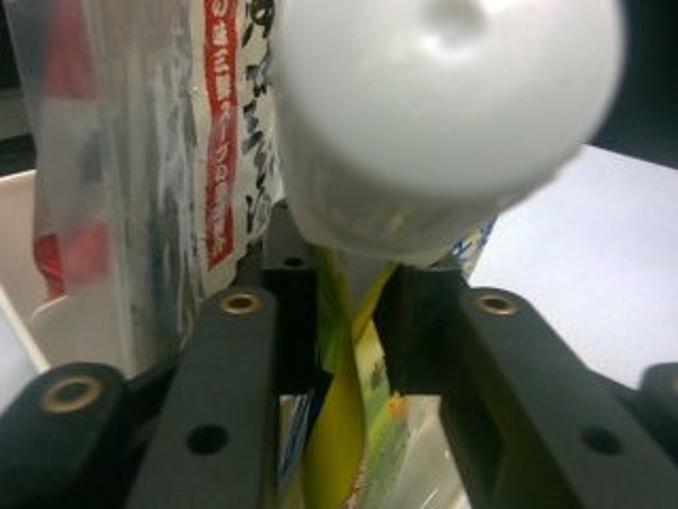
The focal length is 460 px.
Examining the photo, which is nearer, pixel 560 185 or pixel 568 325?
pixel 568 325

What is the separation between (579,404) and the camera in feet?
0.194

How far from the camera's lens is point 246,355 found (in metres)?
0.066

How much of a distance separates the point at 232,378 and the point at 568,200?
467mm

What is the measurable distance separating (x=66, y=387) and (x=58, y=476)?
0.050 feet

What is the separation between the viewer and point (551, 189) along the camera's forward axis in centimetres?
47.5

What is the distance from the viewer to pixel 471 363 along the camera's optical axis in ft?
0.245

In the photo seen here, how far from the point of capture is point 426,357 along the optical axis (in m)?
0.088

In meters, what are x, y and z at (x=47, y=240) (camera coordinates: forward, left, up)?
(0.198, 0.131, 0.006)

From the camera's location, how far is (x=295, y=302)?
88 mm

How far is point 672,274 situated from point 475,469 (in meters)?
0.379

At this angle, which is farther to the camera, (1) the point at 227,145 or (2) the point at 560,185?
(2) the point at 560,185

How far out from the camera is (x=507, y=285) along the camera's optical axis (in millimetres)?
340

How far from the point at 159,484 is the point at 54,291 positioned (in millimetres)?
203

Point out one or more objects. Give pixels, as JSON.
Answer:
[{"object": "film", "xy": [342, 423]}]

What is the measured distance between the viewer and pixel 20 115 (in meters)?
1.410

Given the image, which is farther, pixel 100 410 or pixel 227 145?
pixel 227 145

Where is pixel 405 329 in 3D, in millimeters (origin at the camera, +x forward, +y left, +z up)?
(86, -12, -14)
